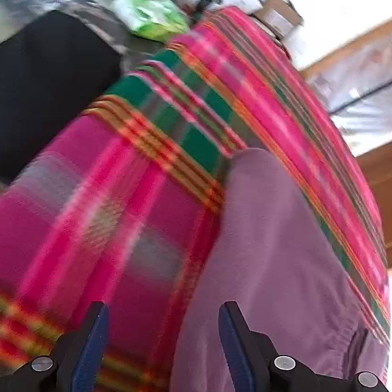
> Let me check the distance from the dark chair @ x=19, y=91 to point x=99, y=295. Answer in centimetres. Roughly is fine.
23 cm
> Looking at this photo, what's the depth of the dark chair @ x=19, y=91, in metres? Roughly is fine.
0.24 m
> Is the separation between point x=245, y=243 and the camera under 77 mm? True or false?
false
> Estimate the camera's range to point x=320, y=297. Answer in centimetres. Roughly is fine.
22 cm
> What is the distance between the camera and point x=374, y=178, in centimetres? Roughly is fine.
160 cm
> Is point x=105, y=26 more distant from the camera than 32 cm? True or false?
true
